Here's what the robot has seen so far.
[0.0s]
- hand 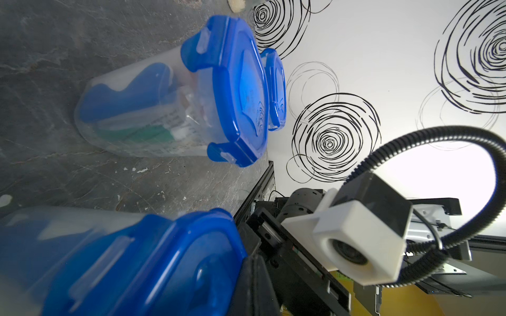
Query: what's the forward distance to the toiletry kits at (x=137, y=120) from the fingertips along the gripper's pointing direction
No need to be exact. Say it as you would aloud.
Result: six centimetres
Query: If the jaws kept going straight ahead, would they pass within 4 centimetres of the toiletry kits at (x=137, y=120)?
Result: nope
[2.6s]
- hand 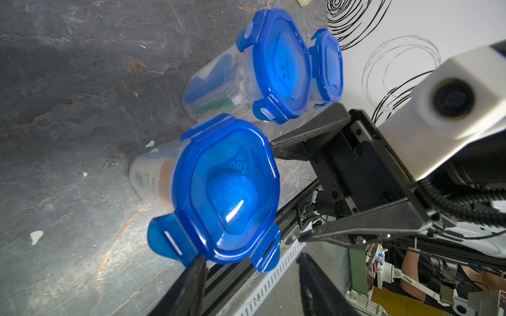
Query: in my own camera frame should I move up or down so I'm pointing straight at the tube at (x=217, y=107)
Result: up
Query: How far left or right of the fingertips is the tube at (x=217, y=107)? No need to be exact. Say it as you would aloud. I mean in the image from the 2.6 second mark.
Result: four centimetres to the left
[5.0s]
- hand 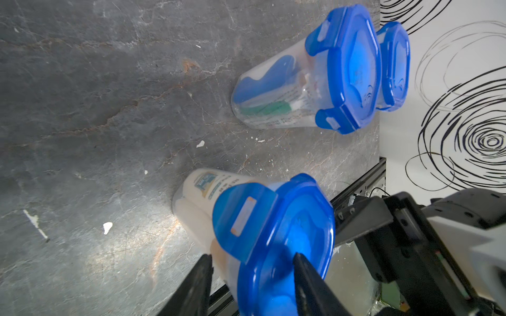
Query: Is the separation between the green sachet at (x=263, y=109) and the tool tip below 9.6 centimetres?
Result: nope
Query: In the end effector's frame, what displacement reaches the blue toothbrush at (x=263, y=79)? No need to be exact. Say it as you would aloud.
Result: one centimetre to the right / seven centimetres up / fourteen centimetres forward
